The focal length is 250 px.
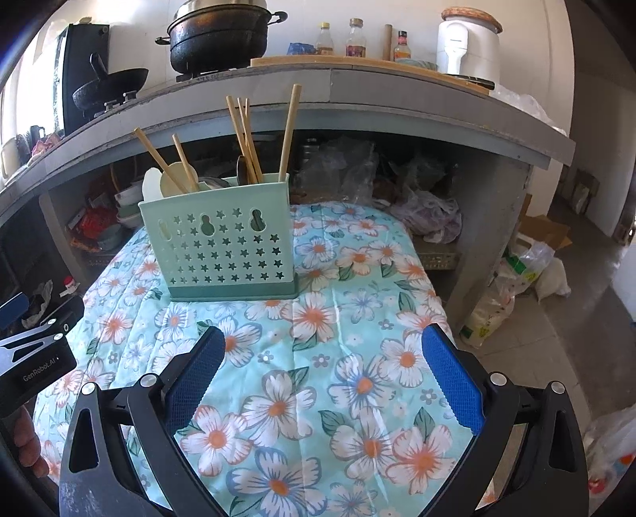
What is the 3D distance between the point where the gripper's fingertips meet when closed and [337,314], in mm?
149

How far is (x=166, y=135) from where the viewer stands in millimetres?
354

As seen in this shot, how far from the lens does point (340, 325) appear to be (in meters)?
0.266

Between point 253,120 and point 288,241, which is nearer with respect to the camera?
point 288,241

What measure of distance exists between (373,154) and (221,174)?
0.466m

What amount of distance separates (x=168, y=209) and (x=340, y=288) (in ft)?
0.744

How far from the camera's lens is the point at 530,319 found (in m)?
0.838

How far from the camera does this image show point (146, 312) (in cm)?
26.3

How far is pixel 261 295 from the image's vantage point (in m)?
0.290

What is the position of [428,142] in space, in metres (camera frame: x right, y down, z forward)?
(0.310, -0.355, 0.624)

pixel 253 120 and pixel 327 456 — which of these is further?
pixel 253 120

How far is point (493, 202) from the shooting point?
0.467 m

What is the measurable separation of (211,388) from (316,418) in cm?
10.4

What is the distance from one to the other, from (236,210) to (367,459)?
0.871 feet

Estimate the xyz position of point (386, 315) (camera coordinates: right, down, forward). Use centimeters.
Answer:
(7.4, 6.5, 28.1)

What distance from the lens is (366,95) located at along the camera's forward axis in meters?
0.304

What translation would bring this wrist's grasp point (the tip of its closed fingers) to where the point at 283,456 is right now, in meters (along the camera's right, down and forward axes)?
(-0.035, 0.121, 0.021)

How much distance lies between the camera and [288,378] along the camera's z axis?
0.211m

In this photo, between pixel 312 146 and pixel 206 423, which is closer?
pixel 206 423

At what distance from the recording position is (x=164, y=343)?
0.230m

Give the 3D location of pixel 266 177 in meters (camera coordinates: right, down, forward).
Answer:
(-0.070, -0.100, 0.274)

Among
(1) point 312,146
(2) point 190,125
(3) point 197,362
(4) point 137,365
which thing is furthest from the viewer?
(1) point 312,146

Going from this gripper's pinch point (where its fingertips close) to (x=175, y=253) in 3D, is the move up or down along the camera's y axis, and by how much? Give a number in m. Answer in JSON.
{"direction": "up", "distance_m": 0.046}

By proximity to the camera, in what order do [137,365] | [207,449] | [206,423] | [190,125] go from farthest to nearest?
1. [190,125]
2. [137,365]
3. [206,423]
4. [207,449]

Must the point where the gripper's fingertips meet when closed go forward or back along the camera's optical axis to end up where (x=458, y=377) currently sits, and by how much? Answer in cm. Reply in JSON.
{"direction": "back", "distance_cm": 5.7}

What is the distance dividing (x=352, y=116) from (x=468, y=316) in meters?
0.729

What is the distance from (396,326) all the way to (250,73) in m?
0.409
